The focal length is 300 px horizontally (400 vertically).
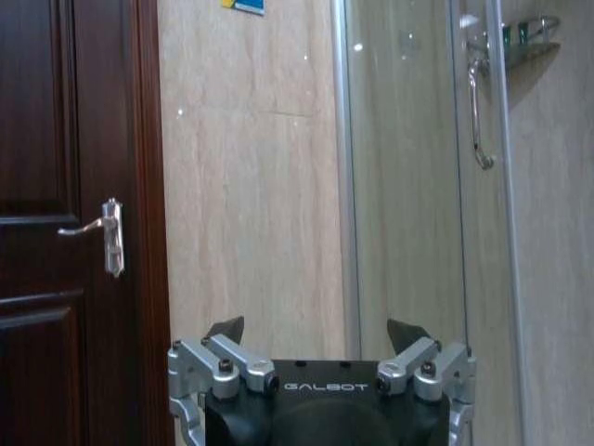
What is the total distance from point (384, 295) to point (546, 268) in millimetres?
786

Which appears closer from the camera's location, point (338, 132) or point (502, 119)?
point (502, 119)

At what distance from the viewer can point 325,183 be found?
907mm

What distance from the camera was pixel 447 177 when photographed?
0.622 meters

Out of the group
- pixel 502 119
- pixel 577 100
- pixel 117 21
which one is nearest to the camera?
pixel 502 119

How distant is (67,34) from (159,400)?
689 millimetres

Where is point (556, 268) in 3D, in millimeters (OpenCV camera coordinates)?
(951, 126, 1120)

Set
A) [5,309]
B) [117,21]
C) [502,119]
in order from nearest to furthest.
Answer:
[502,119]
[5,309]
[117,21]

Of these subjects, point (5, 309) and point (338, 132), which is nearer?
point (5, 309)

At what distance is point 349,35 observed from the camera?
0.929 meters

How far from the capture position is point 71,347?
28.00 inches

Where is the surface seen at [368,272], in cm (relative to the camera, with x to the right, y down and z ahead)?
(19.4, 10.5, 87.8)

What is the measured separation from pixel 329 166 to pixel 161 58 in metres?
0.492

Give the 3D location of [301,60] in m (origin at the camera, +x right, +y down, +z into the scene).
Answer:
(-0.001, -0.361, 0.889)

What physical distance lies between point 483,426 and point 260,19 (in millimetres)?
890

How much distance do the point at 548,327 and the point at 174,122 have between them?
1396 mm

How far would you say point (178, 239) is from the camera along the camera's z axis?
73.0cm

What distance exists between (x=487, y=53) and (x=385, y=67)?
27.3 cm

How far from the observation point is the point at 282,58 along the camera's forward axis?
34.02 inches

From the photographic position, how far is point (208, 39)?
0.778 metres

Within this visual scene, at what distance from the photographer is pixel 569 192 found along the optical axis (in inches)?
42.95

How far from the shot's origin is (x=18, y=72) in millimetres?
688
